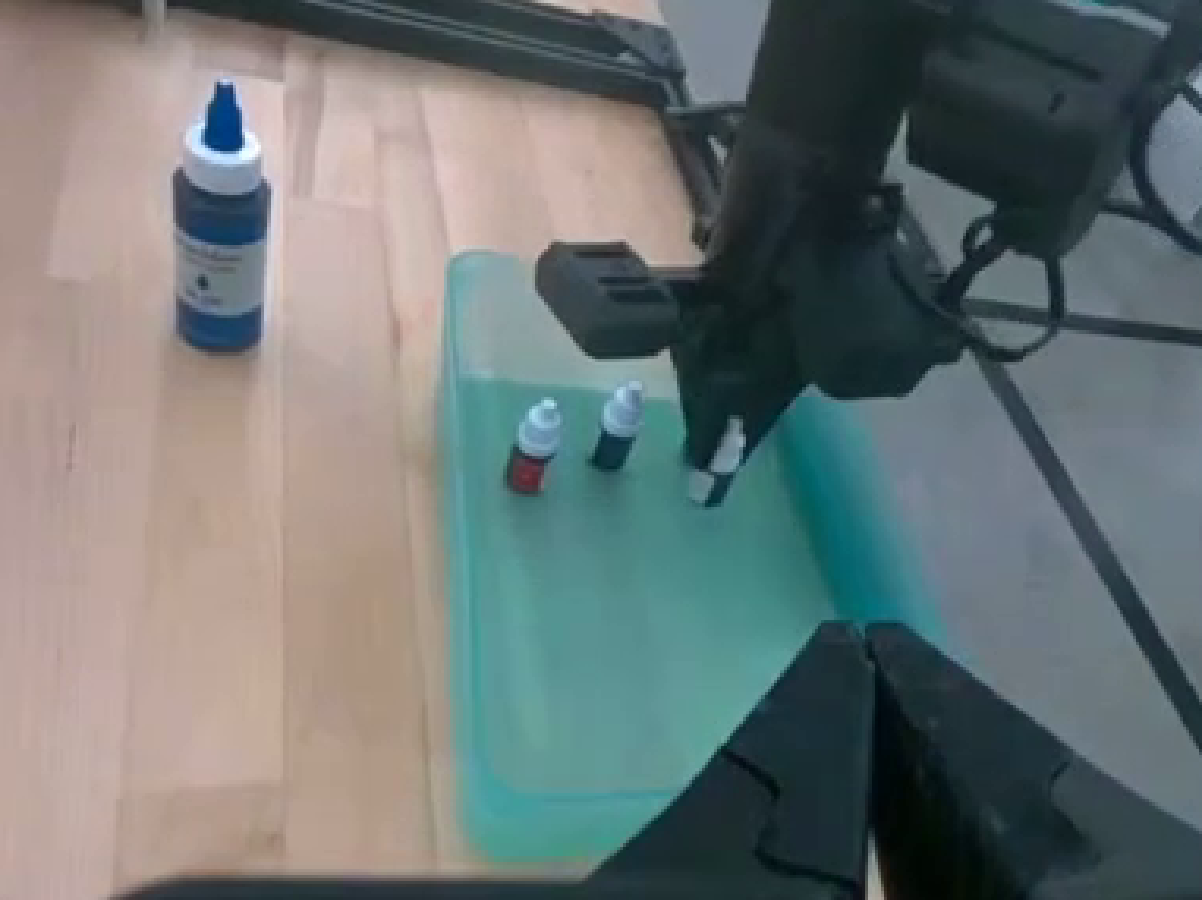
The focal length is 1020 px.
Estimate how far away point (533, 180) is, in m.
0.609
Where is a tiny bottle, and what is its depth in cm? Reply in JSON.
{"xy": [539, 435], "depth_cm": 43.2}
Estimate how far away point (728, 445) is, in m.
0.453
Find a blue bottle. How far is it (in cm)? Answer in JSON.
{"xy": [218, 180], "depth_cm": 38.3}
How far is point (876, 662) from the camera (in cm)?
9.2
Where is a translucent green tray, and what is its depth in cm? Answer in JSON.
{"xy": [643, 602], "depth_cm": 44.1}
